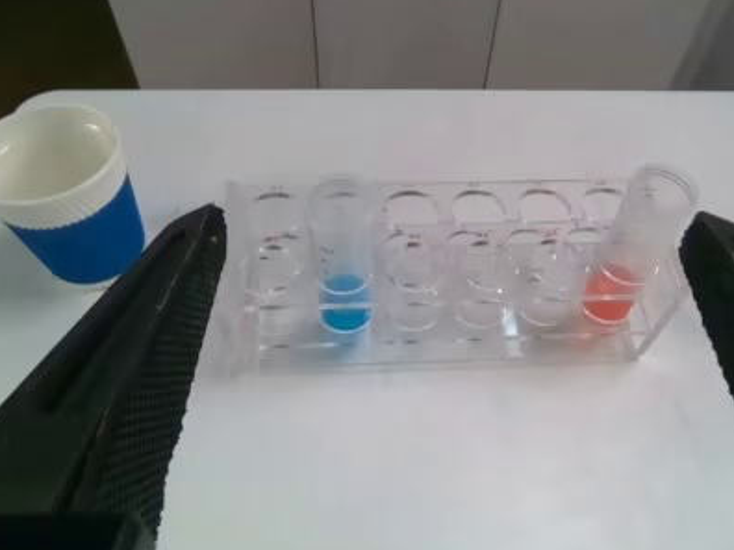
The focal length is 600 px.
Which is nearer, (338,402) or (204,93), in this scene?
(338,402)

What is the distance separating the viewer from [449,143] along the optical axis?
1.483 ft

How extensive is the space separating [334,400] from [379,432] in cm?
3.0

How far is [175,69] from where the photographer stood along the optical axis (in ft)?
3.84

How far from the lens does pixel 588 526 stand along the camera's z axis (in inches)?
11.65

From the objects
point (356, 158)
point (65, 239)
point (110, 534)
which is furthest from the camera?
point (356, 158)

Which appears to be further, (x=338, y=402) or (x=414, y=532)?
(x=338, y=402)

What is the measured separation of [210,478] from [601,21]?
1.13 metres

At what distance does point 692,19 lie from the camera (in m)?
1.01

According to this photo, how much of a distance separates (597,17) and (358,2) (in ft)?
1.63

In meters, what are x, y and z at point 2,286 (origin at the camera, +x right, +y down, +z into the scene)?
(-0.225, 0.006, 0.381)

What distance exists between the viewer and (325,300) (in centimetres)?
30.8

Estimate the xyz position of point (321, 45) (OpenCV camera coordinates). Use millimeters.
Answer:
(-103, -529, 1363)

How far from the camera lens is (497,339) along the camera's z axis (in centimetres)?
35.5

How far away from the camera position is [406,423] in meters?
0.33

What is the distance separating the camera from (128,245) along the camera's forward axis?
0.37 m

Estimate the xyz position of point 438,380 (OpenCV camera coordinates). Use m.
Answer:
(0.041, 0.060, 0.341)

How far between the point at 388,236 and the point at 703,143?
0.29 metres

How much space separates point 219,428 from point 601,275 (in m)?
0.22

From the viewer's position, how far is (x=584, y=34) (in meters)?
1.15

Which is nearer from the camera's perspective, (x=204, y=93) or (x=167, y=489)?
(x=167, y=489)

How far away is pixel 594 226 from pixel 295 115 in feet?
0.84

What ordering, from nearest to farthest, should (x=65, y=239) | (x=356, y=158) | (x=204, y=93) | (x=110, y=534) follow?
(x=110, y=534)
(x=65, y=239)
(x=356, y=158)
(x=204, y=93)
